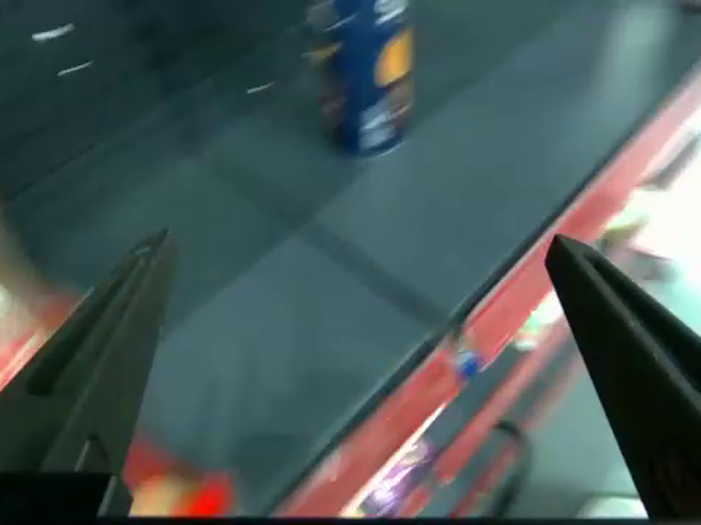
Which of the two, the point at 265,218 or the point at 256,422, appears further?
the point at 265,218

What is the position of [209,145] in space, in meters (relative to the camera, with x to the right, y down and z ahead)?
(-0.131, -0.109, 0.447)

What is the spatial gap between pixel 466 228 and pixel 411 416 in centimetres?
14.2

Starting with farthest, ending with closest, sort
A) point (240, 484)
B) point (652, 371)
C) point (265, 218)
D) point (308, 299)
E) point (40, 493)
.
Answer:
point (265, 218)
point (308, 299)
point (240, 484)
point (652, 371)
point (40, 493)

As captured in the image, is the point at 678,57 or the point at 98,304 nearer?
the point at 98,304

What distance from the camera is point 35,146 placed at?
347 millimetres

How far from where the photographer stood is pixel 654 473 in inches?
3.54

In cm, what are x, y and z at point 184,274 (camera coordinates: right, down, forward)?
(-12.5, 1.0, 36.0)

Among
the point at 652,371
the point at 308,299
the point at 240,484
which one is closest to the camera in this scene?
the point at 652,371

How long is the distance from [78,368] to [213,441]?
22.4 centimetres

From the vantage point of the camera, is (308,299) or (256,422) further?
(308,299)

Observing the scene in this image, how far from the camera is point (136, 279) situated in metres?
0.10

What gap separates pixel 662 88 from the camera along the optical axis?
0.42m

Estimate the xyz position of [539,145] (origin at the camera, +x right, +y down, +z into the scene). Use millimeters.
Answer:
(153, -95, 398)

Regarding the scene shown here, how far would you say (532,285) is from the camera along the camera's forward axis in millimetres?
340

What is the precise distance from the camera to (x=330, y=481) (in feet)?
0.87

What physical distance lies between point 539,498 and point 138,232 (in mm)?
1001

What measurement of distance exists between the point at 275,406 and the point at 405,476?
1.347ft

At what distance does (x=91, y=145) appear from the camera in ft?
1.23

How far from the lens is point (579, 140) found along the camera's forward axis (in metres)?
0.40

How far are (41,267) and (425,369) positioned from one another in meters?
0.31

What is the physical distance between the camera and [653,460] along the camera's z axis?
0.09m

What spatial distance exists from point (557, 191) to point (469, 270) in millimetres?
98
